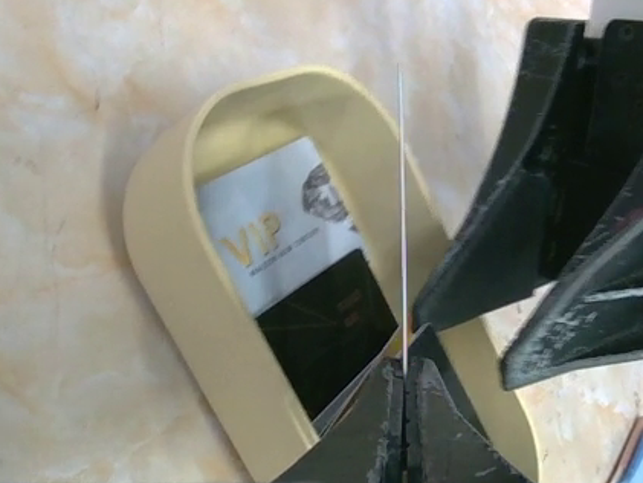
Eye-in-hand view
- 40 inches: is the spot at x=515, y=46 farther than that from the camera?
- nope
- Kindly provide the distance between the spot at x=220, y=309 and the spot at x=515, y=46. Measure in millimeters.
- It comes to 340 millimeters.
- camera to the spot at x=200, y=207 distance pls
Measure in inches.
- 8.5 inches.
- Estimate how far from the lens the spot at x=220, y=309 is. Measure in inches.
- 7.1 inches.
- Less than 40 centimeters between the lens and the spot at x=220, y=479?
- yep
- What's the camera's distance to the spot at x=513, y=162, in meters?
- The camera is 0.221 meters from the spot at x=513, y=162.
